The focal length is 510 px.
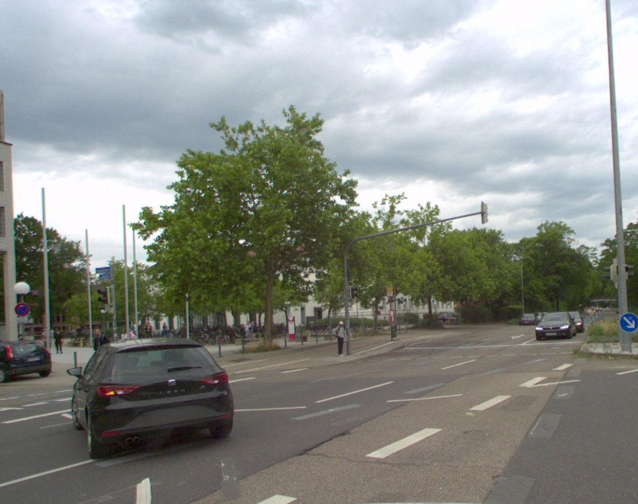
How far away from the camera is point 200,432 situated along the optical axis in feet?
20.3

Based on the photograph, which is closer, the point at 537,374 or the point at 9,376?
the point at 537,374

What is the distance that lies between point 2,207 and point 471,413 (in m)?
55.6

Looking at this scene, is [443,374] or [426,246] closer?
[443,374]

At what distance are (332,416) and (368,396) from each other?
6.73 ft

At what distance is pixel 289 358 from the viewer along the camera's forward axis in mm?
23710

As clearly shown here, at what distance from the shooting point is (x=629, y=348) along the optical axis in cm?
1691

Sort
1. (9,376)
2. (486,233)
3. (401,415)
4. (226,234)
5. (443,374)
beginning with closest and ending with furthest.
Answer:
(401,415), (443,374), (9,376), (226,234), (486,233)

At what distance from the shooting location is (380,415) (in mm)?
7927

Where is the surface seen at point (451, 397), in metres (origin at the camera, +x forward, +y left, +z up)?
(9.12, -2.51, -2.71)

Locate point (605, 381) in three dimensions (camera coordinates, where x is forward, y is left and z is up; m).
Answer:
(9.85, -6.14, -2.69)

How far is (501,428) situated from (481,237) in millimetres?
73425

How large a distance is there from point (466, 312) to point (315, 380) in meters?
50.6

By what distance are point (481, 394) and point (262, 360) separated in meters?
15.1

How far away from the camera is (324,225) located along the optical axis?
76.9 ft

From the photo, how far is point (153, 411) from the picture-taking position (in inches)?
241

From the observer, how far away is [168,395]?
19.7 feet

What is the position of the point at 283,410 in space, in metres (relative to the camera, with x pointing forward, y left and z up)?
(9.12, 0.59, -2.83)

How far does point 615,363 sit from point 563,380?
3765 millimetres

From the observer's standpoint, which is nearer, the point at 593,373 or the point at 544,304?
the point at 593,373

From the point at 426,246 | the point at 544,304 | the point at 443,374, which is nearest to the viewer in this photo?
the point at 443,374

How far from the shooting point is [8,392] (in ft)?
56.0

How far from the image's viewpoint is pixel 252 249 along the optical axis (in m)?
28.1
